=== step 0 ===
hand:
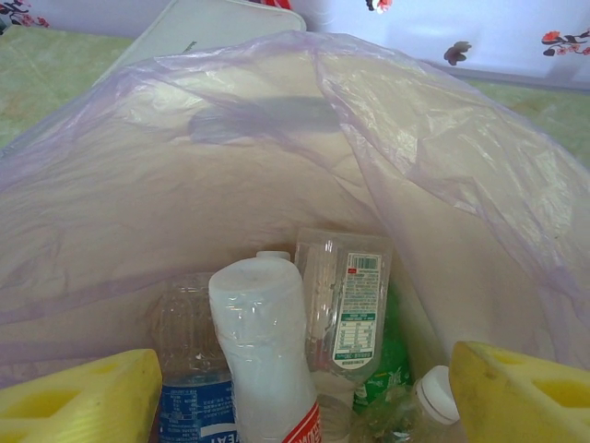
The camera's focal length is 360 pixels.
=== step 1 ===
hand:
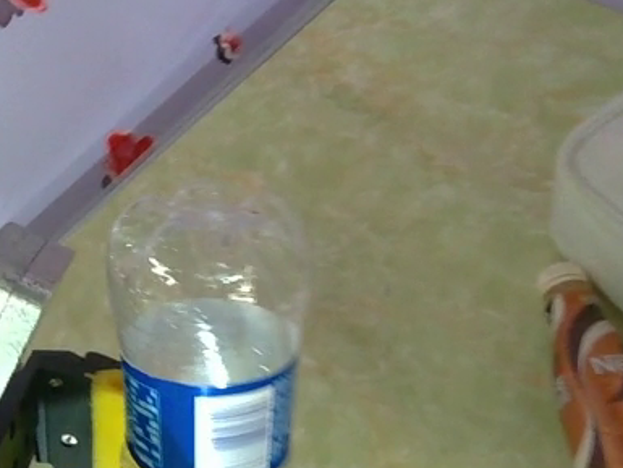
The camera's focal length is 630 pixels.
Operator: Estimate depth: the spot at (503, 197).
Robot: ~53.7 cm
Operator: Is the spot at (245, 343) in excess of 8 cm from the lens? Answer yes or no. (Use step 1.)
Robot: Yes
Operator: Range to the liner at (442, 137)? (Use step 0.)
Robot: ~15.2 cm
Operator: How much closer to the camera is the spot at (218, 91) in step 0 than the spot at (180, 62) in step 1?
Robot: 56.4 cm
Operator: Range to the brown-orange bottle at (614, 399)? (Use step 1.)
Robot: ~37.3 cm
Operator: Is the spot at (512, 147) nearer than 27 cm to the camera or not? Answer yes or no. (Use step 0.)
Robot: Yes
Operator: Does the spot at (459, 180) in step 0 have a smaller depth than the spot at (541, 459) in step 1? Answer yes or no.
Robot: Yes
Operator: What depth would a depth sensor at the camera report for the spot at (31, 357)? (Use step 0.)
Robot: ~17.3 cm
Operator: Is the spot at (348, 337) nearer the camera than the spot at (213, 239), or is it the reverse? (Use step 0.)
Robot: The spot at (348, 337)
